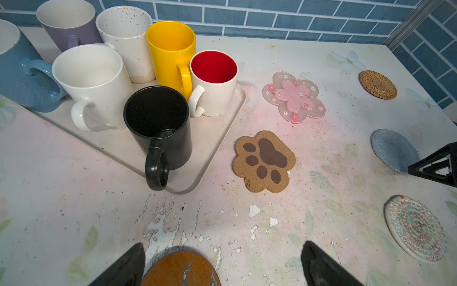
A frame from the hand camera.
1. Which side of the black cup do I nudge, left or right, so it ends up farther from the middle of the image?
right
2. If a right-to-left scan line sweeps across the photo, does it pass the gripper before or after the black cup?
before
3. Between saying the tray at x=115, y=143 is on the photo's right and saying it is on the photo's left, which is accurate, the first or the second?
the second
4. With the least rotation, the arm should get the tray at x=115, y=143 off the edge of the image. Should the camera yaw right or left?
right
